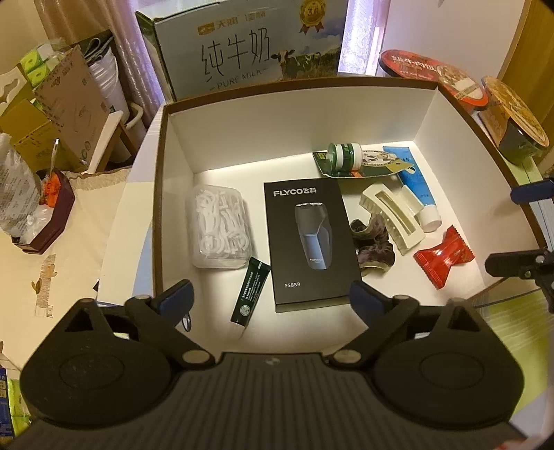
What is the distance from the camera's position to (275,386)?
1.96 inches

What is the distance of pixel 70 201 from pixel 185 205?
0.695m

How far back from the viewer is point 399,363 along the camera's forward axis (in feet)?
0.172

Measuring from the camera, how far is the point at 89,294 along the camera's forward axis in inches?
20.35

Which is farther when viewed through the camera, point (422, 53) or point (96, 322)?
point (422, 53)

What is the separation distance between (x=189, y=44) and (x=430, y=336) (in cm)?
29.7

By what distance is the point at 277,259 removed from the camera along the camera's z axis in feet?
0.735

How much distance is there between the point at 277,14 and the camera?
23.5 centimetres

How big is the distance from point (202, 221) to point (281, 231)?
0.081 metres

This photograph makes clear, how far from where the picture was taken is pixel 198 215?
0.256 metres

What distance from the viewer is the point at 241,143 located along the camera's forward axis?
298 mm

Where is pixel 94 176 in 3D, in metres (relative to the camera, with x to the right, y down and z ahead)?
(-0.593, -0.148, 0.704)

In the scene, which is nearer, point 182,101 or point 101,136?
point 182,101

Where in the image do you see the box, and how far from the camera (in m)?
(294,114), 0.274 m

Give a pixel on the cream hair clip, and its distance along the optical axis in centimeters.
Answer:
[391,217], 25.7 centimeters

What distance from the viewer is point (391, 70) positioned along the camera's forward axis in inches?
12.16

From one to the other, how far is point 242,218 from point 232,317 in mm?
102

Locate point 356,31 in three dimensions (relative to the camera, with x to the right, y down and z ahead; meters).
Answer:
(0.404, -0.902, 0.941)

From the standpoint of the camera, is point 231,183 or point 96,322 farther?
point 231,183
